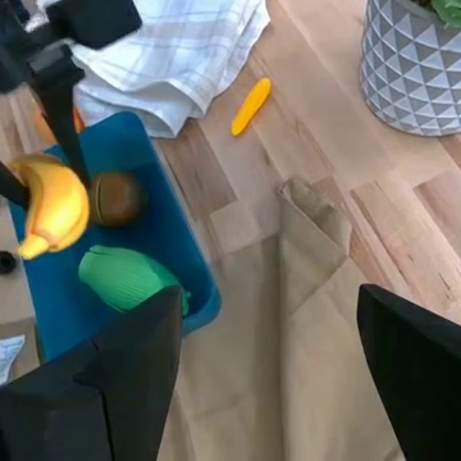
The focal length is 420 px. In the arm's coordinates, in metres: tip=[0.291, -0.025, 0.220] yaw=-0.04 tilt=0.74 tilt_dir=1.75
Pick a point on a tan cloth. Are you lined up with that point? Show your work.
Tan cloth: at (277, 401)
Spot straight below the gripper: (307, 358)
Gap right in the image ≈ -0.025 m
Gap up in the image ≈ -0.031 m
Image right, in the arm's axes = (cos(yaw), sin(yaw)) = (cos(-0.04), sin(-0.04)) = (0.999, -0.040)
Image up, in the arm's axes = (-sin(yaw), cos(yaw)) = (0.040, 0.999)
Move = gap right × image right + gap up × image up = -0.025 × (0.999, -0.040) + (-0.031) × (0.040, 0.999) = (-0.026, -0.030) m
New position = tip + move = (0.291, -0.025) + (-0.026, -0.030) = (0.265, -0.055) m
Length of the move = √((-0.026)² + (-0.030)²) = 0.040 m
Lined up (within 0.02 m)? 0.040 ≥ 0.02, so no
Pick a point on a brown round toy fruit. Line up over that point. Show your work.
Brown round toy fruit: at (115, 196)
Spot straight below the gripper: (307, 358)
Gap right in the image ≈ -0.146 m
Gap up in the image ≈ 0.126 m
Image right, in the arm's axes = (cos(yaw), sin(yaw)) = (cos(-0.04), sin(-0.04)) = (0.999, -0.040)
Image up, in the arm's axes = (-sin(yaw), cos(yaw)) = (0.040, 0.999)
Move = gap right × image right + gap up × image up = -0.146 × (0.999, -0.040) + 0.126 × (0.040, 0.999) = (-0.141, 0.132) m
New position = tip + move = (0.291, -0.025) + (-0.141, 0.132) = (0.150, 0.107) m
Length of the move = √((-0.141)² + 0.132²) = 0.193 m
Already lined up (within 0.02 m)? 0.193 ≥ 0.02, so no
